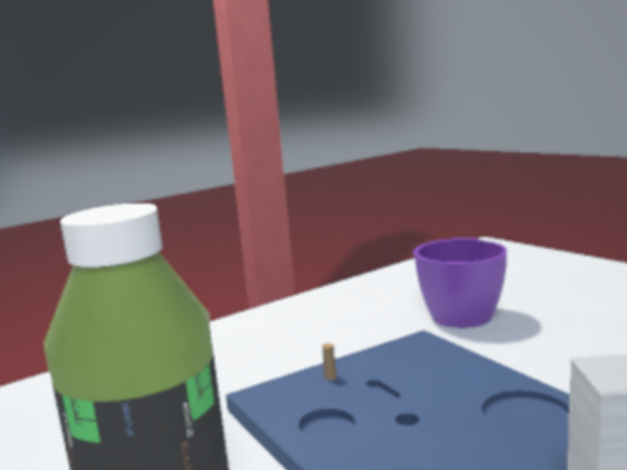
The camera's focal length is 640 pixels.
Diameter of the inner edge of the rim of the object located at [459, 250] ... 2.1 in
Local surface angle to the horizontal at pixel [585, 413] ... 90 deg
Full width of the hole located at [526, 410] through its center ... 1.5 in
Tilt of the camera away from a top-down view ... 76 deg
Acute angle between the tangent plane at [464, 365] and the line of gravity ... 90 deg
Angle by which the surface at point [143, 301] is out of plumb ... 29 deg
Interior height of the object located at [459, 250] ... 1.7 in
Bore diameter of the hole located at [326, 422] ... 1.0 in
